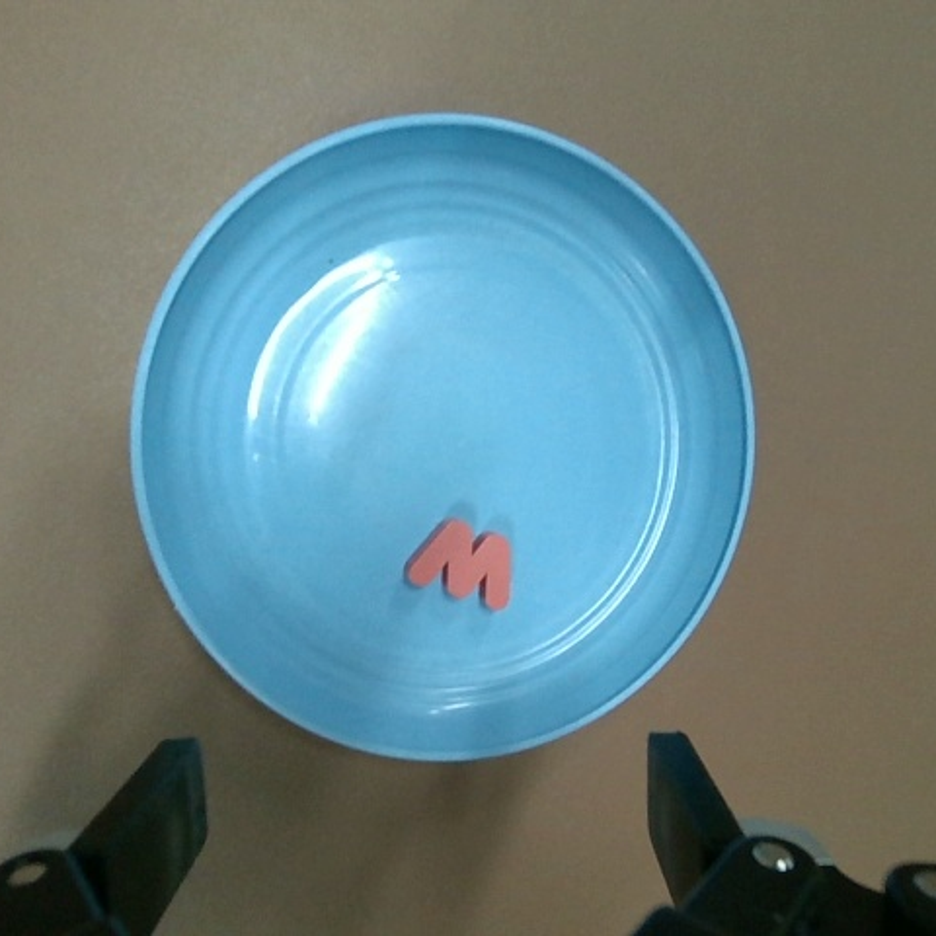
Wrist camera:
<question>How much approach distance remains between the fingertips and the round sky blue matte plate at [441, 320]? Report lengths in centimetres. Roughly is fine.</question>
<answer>Looks like 10 centimetres.</answer>
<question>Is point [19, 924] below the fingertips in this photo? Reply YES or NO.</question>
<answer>YES.</answer>
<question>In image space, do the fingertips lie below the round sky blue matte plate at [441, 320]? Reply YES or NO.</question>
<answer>YES.</answer>
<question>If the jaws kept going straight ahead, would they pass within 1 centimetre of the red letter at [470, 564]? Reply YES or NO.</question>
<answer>NO</answer>
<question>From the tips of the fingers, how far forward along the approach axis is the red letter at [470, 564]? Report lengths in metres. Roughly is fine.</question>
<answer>0.09 metres ahead.</answer>
